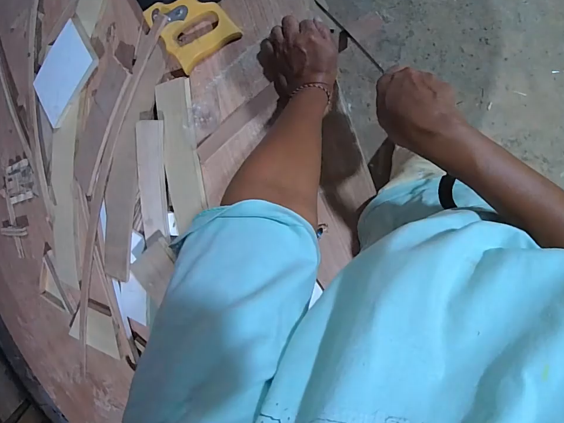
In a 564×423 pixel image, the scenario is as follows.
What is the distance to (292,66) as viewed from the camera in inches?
16.28

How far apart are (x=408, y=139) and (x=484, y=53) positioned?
1.009 m

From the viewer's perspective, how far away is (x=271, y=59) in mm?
451

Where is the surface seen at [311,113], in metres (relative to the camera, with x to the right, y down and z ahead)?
(0.027, -0.098, 0.355)

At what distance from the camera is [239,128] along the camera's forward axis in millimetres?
500

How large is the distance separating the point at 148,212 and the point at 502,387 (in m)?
0.534

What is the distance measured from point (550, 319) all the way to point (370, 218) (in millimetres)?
283

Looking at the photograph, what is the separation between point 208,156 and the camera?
0.523 metres

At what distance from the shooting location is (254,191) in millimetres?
258

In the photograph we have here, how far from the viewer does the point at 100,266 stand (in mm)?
632

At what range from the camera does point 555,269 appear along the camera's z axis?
180mm

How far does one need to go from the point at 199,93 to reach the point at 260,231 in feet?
1.154

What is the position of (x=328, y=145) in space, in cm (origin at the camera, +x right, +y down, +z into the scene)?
(5.8, -8.6, 46.8)

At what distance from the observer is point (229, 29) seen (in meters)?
0.449

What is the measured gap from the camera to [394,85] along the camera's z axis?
297mm

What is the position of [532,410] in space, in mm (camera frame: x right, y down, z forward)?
(118, 101, 127)
